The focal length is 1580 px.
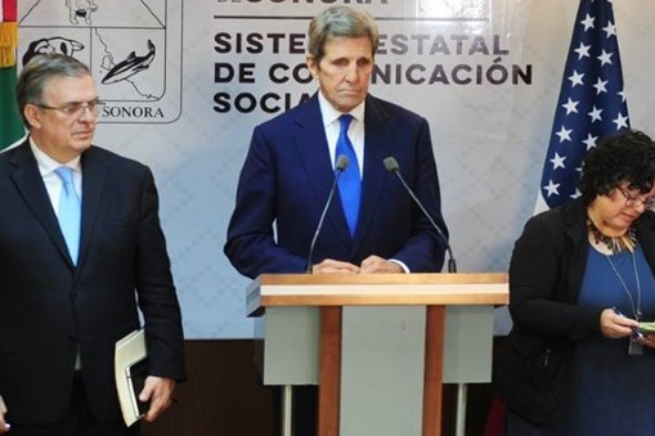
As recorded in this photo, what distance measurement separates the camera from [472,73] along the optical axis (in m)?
5.69

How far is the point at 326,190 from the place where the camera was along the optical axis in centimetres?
472

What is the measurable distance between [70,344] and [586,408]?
4.88ft

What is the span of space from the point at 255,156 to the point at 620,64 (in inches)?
60.4

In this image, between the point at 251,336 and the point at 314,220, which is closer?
the point at 314,220

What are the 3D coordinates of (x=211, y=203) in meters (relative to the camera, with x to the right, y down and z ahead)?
(-0.41, -0.05, 5.59)

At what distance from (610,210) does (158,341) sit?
1.35 metres

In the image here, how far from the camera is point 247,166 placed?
4.76 m

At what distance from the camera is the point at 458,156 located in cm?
570

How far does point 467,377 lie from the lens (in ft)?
13.8

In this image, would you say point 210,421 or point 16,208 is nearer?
point 16,208

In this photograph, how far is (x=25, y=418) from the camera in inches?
170

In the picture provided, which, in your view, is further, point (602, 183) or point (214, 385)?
point (214, 385)

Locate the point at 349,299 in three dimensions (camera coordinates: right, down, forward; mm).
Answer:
(56, 207, 4019)

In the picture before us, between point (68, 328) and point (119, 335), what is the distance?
0.51 ft

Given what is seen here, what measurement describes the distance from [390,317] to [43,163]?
3.62ft

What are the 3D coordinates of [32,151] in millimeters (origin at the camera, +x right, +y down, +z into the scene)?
(-830, -188, 4427)

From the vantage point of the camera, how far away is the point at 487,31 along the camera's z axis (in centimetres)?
569

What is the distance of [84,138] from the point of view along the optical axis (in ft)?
14.3

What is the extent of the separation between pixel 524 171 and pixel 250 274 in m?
1.49

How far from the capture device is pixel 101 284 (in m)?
4.36
